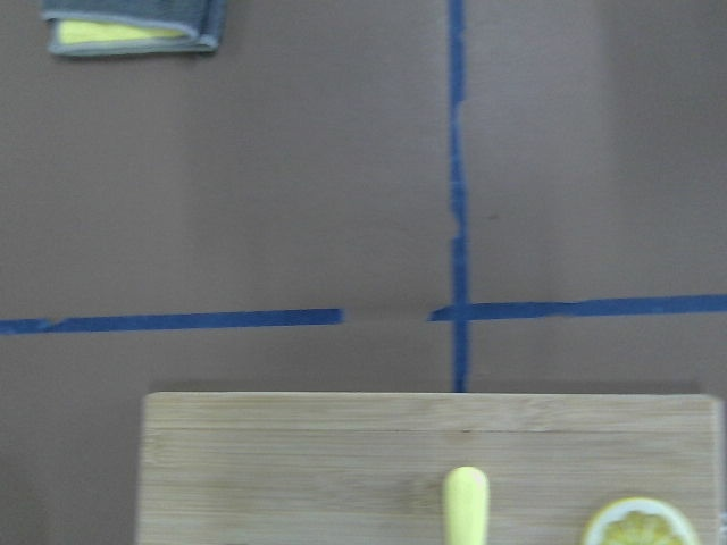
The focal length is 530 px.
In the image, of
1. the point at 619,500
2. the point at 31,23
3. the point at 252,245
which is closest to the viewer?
the point at 619,500

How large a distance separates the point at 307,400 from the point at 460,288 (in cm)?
11.4

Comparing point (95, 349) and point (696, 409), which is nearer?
point (696, 409)

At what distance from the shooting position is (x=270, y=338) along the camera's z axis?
33.0 centimetres

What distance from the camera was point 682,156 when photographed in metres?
0.314

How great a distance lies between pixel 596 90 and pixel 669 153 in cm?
5.8

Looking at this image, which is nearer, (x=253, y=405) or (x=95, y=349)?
(x=253, y=405)

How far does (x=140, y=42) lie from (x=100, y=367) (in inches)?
8.47

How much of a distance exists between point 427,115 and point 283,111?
0.306 ft

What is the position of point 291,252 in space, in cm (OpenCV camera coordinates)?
(-4.7, -1.2, 33.4)

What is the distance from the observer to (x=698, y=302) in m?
0.307

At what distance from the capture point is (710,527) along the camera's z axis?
0.281 metres

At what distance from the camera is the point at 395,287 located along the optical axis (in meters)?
0.325

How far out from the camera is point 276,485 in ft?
1.004

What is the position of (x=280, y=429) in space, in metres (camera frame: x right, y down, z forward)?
(-0.050, 0.094, 0.309)

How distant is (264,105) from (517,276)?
0.195 meters

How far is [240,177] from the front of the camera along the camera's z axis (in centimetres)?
34.1

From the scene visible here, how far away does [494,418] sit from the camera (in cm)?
29.7

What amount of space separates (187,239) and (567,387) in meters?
0.253

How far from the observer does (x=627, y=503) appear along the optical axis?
28.0cm

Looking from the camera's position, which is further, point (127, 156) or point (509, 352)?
point (127, 156)

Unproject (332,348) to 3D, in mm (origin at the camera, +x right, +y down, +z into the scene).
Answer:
(-20, 48, 326)

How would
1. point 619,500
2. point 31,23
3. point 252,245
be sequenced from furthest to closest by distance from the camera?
point 31,23 > point 252,245 > point 619,500
